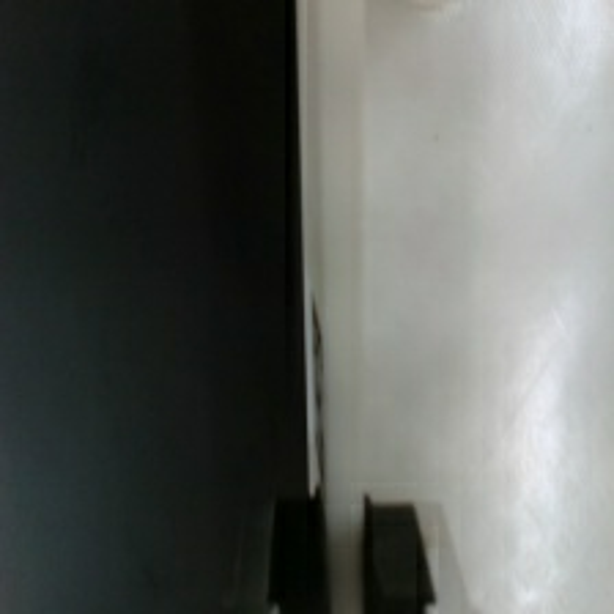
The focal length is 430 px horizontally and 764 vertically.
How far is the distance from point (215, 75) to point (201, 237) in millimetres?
19

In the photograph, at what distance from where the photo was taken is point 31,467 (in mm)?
97

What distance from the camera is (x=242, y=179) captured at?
0.091 metres

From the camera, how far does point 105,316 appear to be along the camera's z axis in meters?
0.092

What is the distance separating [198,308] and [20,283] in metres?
0.036

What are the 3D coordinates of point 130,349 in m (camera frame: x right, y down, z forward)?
(-0.039, 0.006, 0.094)

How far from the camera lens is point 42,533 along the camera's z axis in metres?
0.100

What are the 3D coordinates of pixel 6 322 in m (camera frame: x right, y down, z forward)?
(-0.064, 0.002, 0.091)

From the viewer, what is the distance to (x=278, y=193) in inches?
3.74

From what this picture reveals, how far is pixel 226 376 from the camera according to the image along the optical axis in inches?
3.84

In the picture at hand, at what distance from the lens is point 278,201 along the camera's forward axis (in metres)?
0.095

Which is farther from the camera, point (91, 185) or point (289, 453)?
point (289, 453)

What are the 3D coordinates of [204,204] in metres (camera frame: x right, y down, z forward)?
(-0.022, -0.011, 0.090)

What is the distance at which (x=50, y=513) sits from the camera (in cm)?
9.9

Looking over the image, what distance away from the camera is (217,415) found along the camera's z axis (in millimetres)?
99

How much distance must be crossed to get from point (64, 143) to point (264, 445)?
55 millimetres

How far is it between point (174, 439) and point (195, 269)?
2.3 cm

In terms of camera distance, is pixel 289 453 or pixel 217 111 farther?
pixel 289 453

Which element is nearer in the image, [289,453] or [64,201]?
[64,201]

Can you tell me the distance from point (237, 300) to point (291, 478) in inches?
1.31
